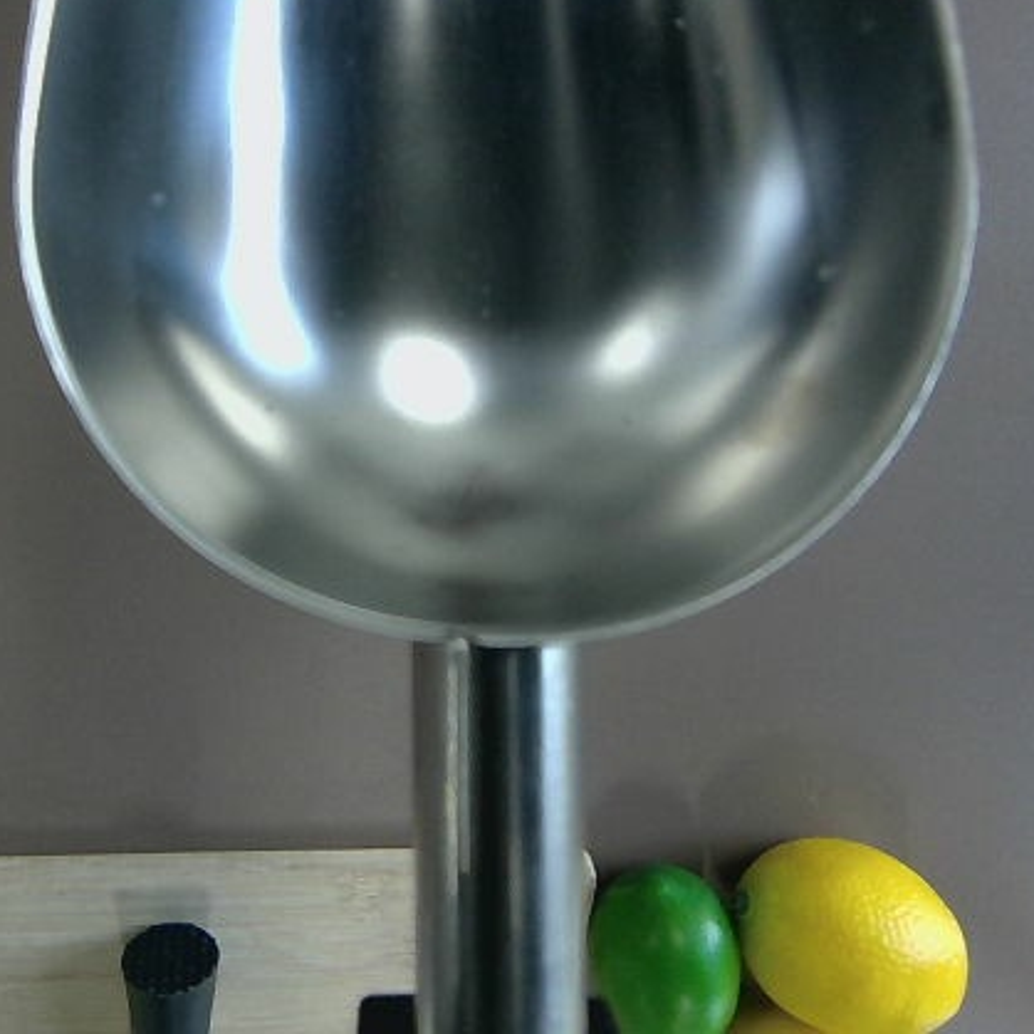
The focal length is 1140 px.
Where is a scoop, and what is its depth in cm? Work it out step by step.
Pixel: (495, 206)
Opposite edges: (95, 440), (899, 440)
Span in the image = 899 - 95 = 804 px
Actual span: about 9.1 cm
Distance = focal length * actual span / span in the image = 1140 * 9.1 / 804 = 12.9 cm
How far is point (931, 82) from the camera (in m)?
0.14
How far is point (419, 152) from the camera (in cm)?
13.4
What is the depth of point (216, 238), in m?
0.13
